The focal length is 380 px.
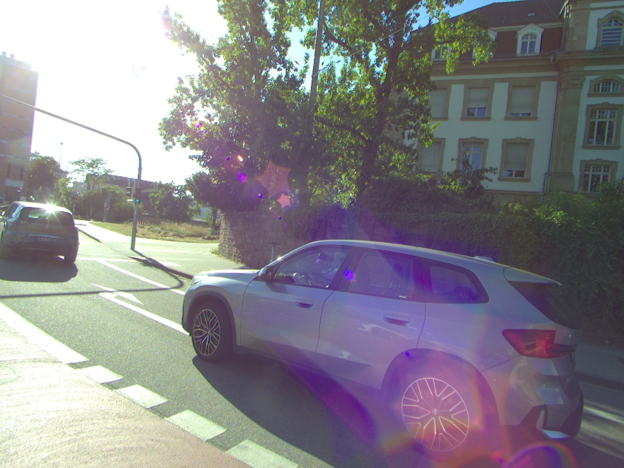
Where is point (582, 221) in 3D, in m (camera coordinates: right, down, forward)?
(5.81, -0.26, 8.49)

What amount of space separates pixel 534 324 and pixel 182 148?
20.7 metres

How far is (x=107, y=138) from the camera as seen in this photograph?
59.4 feet

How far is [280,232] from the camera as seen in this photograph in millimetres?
15012

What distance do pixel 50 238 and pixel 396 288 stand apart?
1018cm

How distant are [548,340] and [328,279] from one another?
3.03m

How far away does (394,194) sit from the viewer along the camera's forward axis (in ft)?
38.3

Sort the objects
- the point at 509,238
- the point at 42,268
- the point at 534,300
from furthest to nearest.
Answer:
the point at 42,268 > the point at 509,238 > the point at 534,300

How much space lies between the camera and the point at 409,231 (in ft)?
35.6

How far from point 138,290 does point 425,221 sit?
750 cm

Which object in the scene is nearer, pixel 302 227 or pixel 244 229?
pixel 302 227

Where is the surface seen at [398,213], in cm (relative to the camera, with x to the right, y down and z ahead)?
(249, -55, 1116)

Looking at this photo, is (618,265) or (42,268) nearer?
(618,265)

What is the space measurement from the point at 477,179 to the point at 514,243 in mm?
3534

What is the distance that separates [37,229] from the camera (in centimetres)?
1034

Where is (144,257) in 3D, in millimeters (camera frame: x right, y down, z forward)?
(-7398, 1003, 16672)

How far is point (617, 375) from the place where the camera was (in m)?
6.23

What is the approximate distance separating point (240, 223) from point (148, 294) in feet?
33.3

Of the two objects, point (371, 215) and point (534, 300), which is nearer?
point (534, 300)

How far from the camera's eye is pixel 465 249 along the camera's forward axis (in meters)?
9.73

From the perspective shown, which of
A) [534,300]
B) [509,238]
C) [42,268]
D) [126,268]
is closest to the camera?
[534,300]

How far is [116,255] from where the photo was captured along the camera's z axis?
55.1ft

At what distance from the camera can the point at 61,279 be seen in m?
8.78
